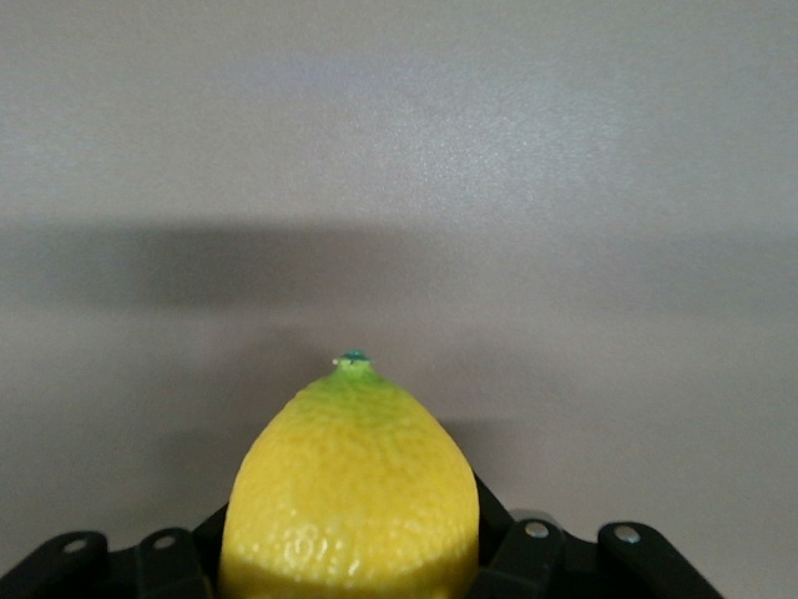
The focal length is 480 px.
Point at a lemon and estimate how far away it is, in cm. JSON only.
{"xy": [355, 504], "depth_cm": 9.2}
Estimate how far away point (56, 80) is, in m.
0.151
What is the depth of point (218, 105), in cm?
15.6
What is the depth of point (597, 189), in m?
0.167
